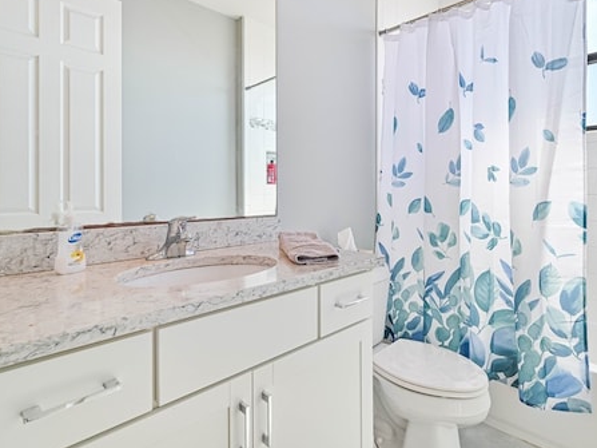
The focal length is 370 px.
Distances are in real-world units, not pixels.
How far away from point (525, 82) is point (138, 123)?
4.96ft

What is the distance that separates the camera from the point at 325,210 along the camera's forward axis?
1.79 m

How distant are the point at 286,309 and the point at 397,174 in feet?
4.12

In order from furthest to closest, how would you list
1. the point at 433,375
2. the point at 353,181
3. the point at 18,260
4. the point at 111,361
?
the point at 353,181
the point at 433,375
the point at 18,260
the point at 111,361

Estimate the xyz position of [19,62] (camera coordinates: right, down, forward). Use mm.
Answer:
(-707, -418, 1012)

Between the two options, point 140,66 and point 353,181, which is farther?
point 353,181

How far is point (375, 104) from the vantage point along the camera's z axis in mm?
2054

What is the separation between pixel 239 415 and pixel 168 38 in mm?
1186

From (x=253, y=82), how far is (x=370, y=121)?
0.79 metres

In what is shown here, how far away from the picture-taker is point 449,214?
176cm

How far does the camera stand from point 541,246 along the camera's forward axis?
4.76 feet

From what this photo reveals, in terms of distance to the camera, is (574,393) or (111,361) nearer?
(111,361)

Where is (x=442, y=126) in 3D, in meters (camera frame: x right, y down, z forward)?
(0.72, -0.48, 1.75)

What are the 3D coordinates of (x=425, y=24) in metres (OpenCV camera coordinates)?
(0.66, -1.03, 1.80)

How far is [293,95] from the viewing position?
1.64 meters

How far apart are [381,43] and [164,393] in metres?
2.01

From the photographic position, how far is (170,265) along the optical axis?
1178 millimetres

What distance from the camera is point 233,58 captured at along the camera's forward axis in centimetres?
145

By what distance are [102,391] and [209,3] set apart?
1.32 meters

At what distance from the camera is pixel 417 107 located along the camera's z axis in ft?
6.11

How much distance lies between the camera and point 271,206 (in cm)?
158

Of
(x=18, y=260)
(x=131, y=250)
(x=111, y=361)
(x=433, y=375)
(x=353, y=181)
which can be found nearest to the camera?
(x=111, y=361)

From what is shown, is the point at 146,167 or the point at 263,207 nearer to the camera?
the point at 146,167
